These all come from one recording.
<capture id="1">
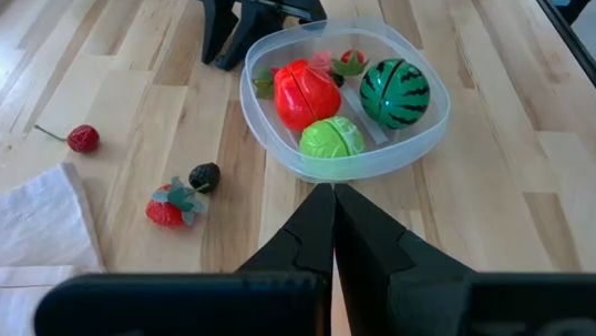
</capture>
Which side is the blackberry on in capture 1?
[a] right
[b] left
b
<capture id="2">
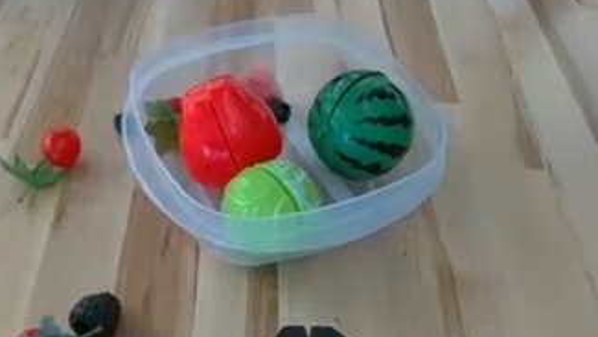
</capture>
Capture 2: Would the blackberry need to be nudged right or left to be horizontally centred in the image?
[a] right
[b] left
a
